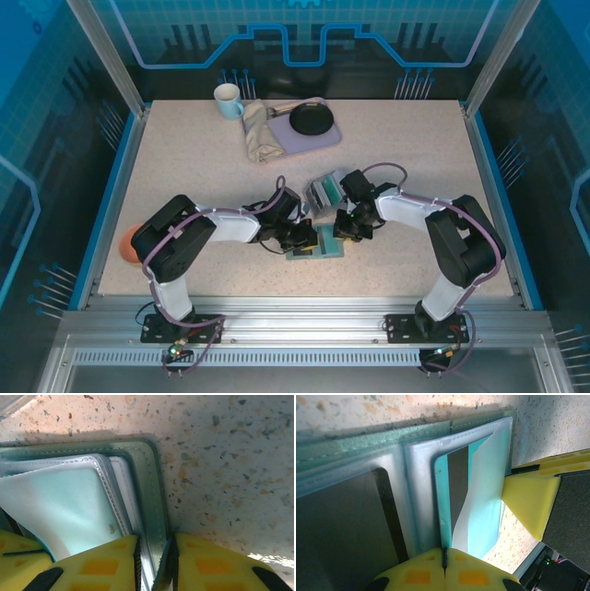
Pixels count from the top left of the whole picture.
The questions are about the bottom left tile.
aligned with the grey-green cover at (147, 467) within 0.01 metres?
no
What side-to-side motion aligns the claw with the teal card at (57, 500)?
left: 0.042 metres
By how much should the gripper move forward to bring its tips level with the teal card at (57, 500)?
0.008 metres
